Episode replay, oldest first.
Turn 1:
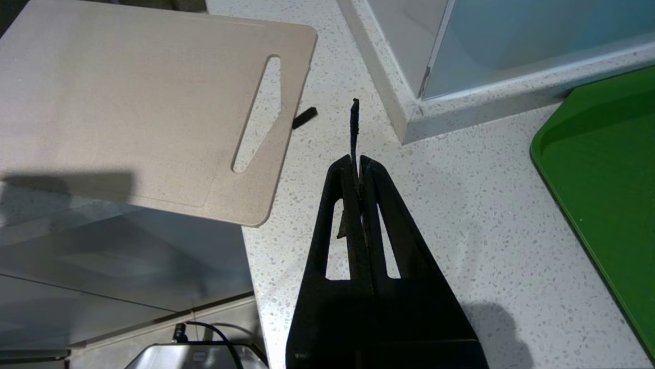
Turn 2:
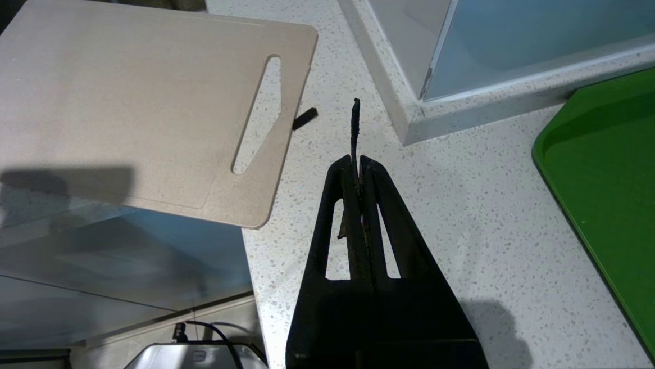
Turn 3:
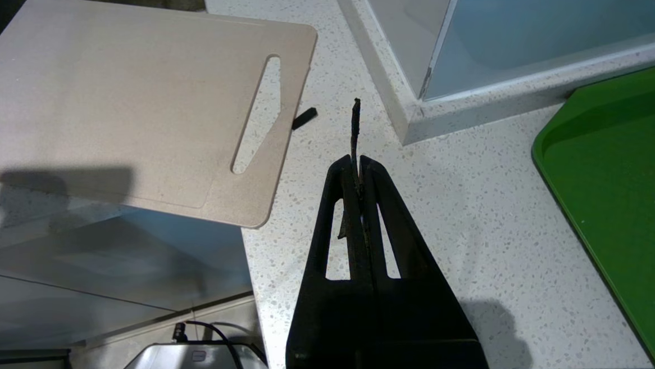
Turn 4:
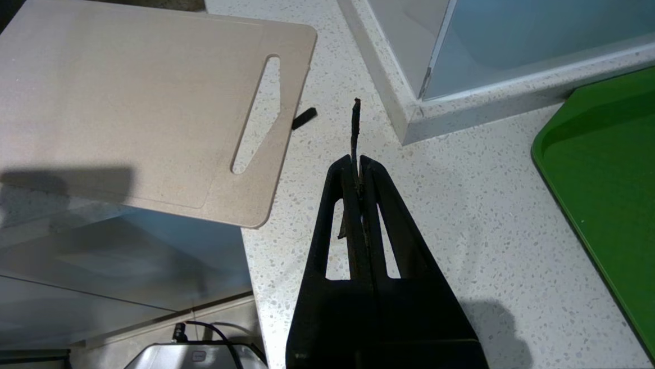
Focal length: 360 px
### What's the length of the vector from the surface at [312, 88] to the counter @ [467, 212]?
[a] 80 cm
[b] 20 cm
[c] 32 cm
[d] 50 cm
[b] 20 cm

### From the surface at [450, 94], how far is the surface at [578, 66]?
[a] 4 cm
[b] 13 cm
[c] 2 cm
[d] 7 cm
[b] 13 cm

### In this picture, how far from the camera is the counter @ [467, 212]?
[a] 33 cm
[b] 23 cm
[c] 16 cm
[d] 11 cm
[a] 33 cm

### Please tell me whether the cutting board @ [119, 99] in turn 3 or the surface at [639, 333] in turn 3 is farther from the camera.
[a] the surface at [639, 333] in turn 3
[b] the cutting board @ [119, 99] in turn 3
[b] the cutting board @ [119, 99] in turn 3

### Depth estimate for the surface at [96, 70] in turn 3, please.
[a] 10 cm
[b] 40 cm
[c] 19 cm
[b] 40 cm

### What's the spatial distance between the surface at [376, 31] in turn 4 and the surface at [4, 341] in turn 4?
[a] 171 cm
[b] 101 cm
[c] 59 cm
[b] 101 cm

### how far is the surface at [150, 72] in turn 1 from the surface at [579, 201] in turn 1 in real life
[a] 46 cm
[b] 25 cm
[a] 46 cm

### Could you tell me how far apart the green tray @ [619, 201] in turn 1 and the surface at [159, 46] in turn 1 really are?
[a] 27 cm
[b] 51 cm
[b] 51 cm

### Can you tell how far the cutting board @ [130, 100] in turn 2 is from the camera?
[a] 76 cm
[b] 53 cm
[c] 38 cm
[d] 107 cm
[c] 38 cm

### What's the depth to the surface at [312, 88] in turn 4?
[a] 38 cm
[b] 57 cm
[a] 38 cm

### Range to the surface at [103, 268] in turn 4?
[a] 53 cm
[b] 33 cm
[a] 53 cm

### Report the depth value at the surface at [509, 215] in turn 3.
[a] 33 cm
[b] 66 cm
[a] 33 cm

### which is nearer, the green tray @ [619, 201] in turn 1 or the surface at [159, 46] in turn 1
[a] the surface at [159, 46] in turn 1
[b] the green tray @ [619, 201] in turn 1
[b] the green tray @ [619, 201] in turn 1

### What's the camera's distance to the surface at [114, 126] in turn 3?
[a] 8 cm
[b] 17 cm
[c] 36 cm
[c] 36 cm

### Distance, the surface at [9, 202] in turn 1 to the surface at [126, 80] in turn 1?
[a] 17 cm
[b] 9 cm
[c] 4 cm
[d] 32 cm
[a] 17 cm

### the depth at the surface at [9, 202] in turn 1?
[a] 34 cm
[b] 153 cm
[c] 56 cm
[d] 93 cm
[a] 34 cm

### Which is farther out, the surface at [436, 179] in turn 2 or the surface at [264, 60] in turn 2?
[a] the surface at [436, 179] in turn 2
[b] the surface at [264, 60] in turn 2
[b] the surface at [264, 60] in turn 2

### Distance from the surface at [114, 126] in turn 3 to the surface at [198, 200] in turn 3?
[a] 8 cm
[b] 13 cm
[b] 13 cm

